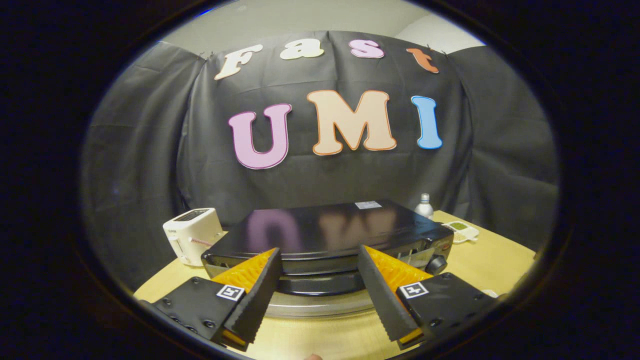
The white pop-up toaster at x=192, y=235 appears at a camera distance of 30cm.
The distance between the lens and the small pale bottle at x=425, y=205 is 42cm.
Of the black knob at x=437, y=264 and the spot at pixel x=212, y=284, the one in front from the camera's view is the spot at pixel x=212, y=284.
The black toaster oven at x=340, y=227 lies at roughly 23cm from the camera.
